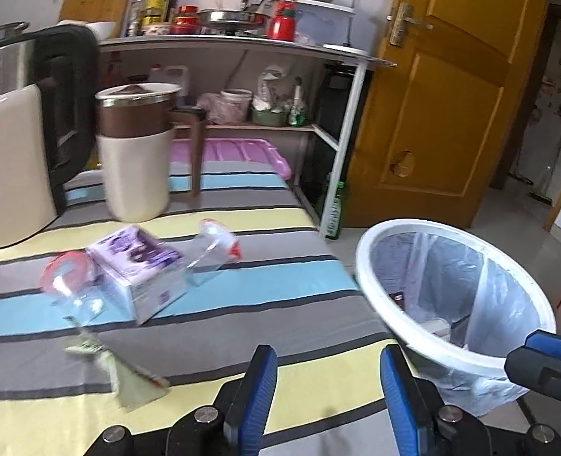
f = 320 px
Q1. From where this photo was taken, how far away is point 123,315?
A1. ~21.3 centimetres

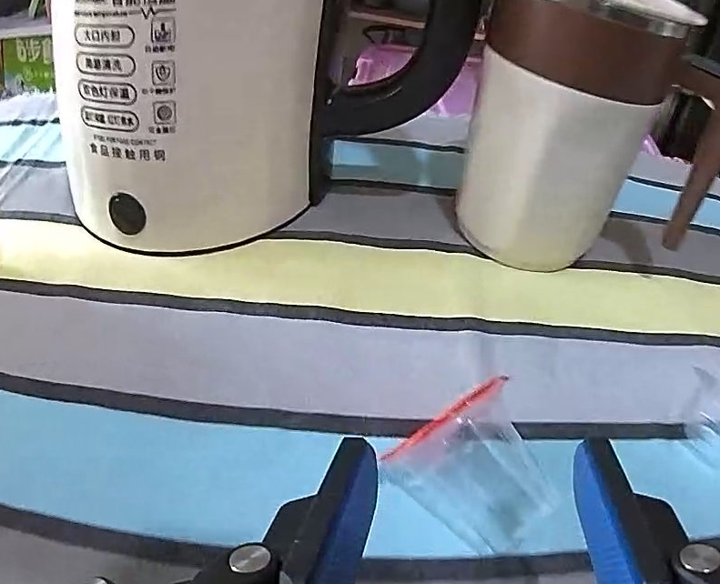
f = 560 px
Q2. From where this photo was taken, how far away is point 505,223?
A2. ~24.4 centimetres

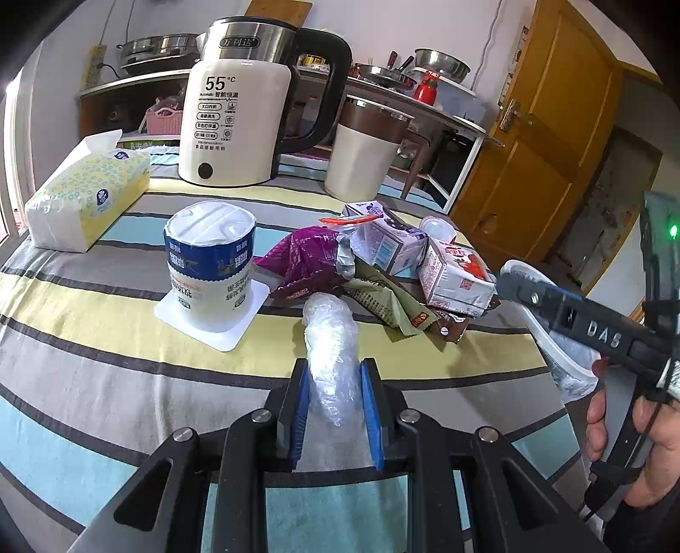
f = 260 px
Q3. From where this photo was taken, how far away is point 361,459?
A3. ~11.2 centimetres

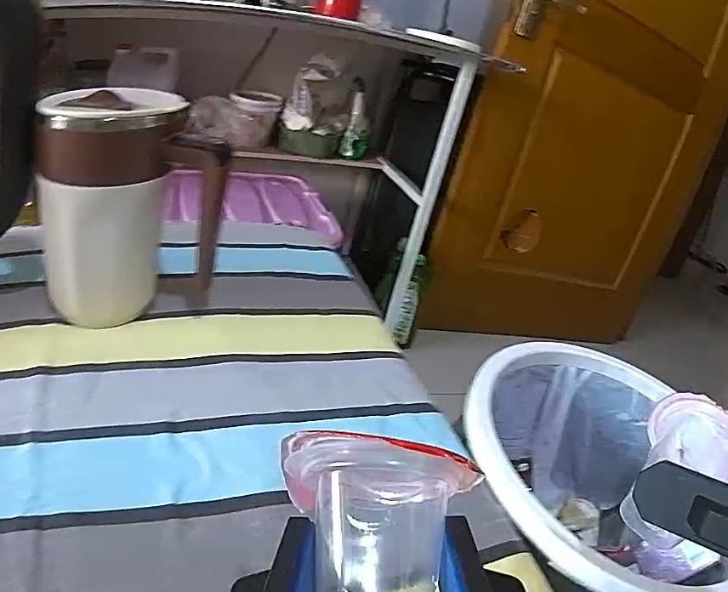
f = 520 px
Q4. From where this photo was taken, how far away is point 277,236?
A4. ~46.2 centimetres

